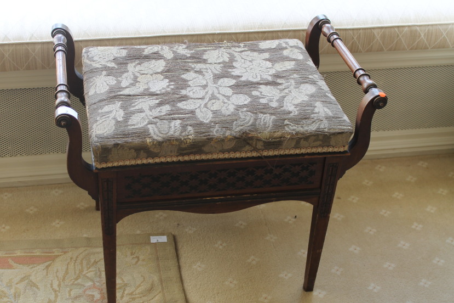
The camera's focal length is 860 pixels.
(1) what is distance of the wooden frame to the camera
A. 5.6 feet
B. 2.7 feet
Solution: A
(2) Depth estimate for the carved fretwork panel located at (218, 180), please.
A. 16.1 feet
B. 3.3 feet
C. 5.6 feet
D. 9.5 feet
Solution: C
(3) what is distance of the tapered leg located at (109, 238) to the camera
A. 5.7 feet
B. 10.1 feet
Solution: A
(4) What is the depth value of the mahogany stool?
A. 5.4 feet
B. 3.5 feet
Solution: A
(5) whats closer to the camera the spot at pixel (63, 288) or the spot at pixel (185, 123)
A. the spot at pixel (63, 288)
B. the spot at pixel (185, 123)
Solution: B
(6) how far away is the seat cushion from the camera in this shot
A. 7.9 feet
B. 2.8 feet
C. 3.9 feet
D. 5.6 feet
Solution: D
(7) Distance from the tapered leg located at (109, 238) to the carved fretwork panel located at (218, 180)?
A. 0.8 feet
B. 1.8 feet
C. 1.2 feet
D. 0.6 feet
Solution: A
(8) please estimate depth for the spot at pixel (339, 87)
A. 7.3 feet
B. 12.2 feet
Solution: A
